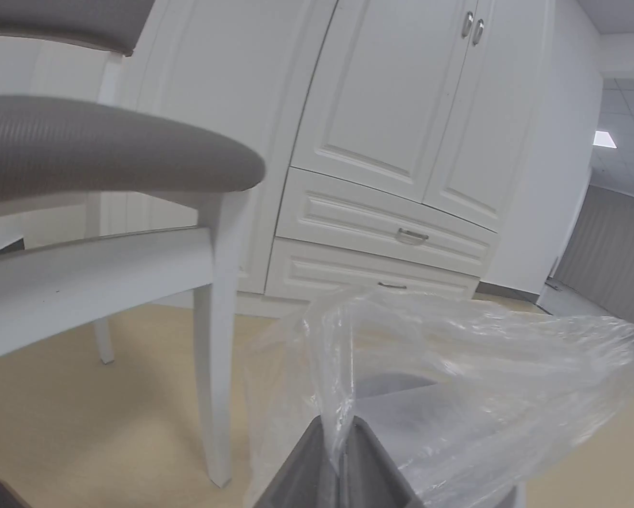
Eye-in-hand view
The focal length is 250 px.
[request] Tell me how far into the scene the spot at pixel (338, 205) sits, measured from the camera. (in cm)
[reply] Approximately 66.2 centimetres.
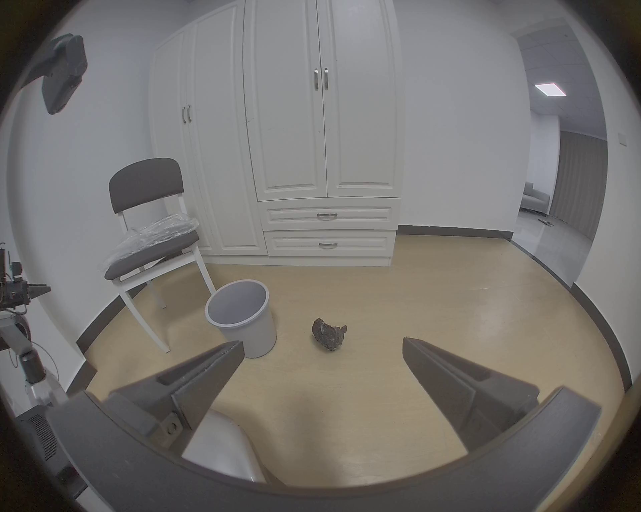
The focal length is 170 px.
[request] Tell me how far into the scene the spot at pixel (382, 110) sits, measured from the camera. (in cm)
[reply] Approximately 63.6 centimetres.
